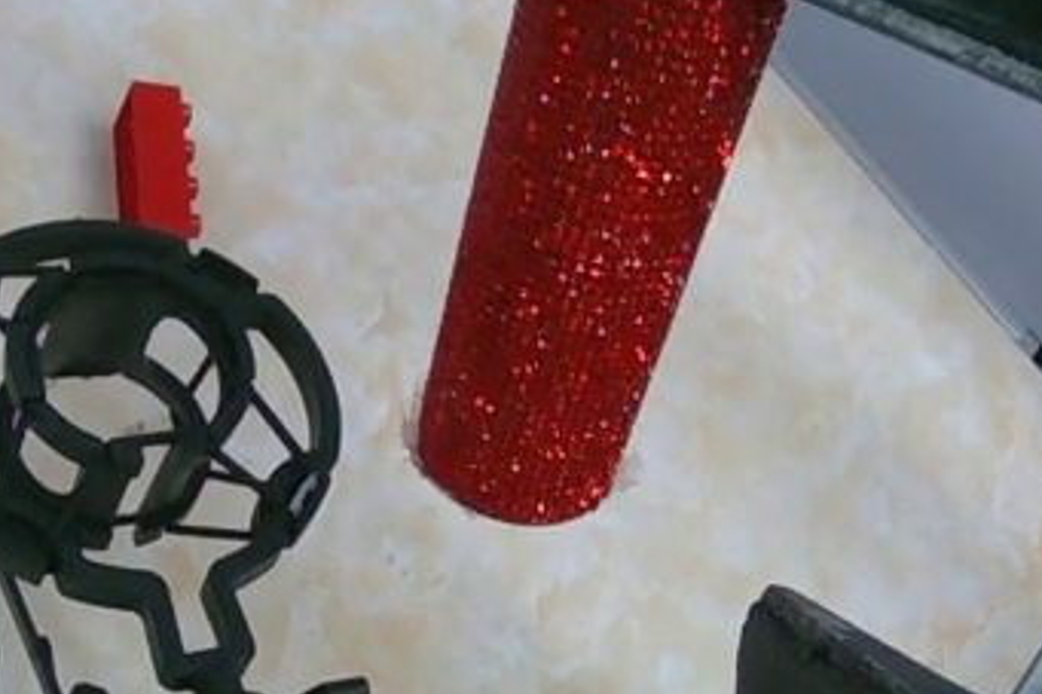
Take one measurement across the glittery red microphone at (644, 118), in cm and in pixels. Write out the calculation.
True span ≈ 3.7 cm
Opposite edges: (496, 84), (734, 140)
Span in pixels = √((734 - 496)² + (140 - 84)²) = 244 px
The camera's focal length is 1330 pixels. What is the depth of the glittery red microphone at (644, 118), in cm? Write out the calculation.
Distance from the camera = focal length · true span / span in pixels = 1330 · 3.7 / 244 = 20.2 cm
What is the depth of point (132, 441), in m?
0.28
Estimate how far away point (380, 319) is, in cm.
53.5
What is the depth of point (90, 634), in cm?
44.4
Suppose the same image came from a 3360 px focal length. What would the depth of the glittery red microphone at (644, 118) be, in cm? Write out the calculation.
Distance from the camera = focal length · true span / span in pixels = 3360 · 3.7 / 244 = 51.0 cm
